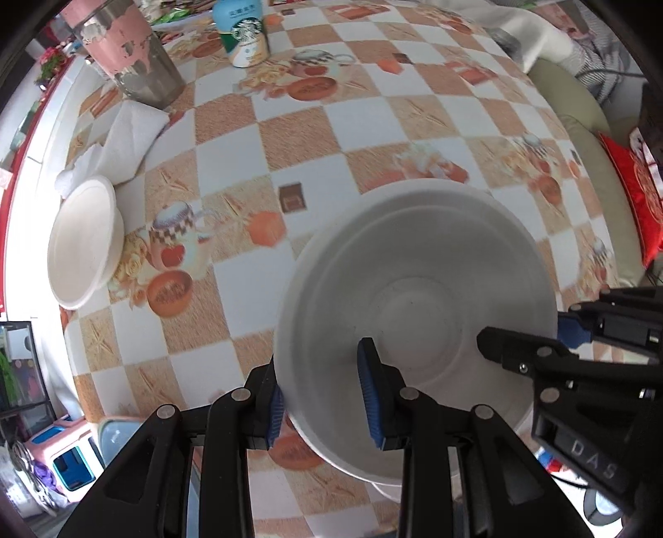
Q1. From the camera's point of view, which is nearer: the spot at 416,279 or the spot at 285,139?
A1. the spot at 416,279

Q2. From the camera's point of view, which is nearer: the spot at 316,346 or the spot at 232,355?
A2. the spot at 316,346

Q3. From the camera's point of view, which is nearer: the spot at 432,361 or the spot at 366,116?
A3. the spot at 432,361

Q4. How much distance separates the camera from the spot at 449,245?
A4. ~12.3 cm

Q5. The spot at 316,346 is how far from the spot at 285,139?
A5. ~18.1 cm

